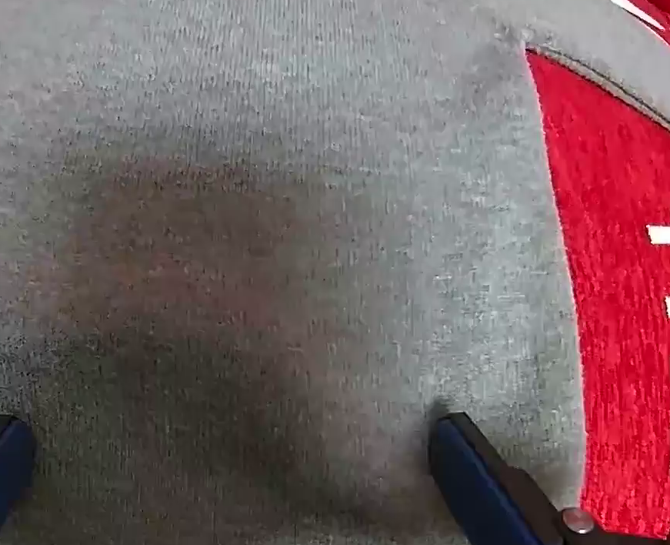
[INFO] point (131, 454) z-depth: 9.3 centimeters.
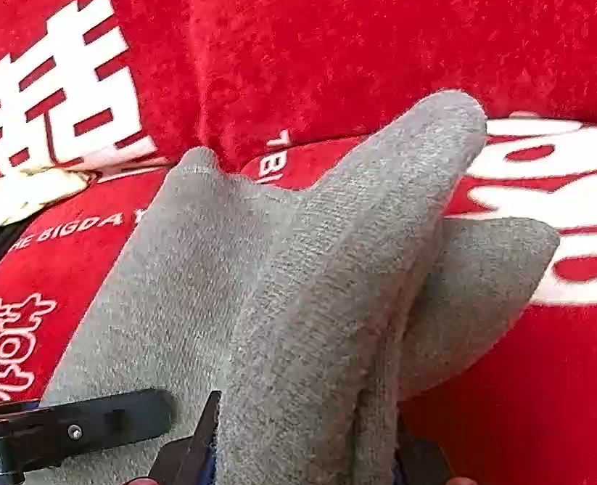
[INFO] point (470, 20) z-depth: 30.8 centimeters.
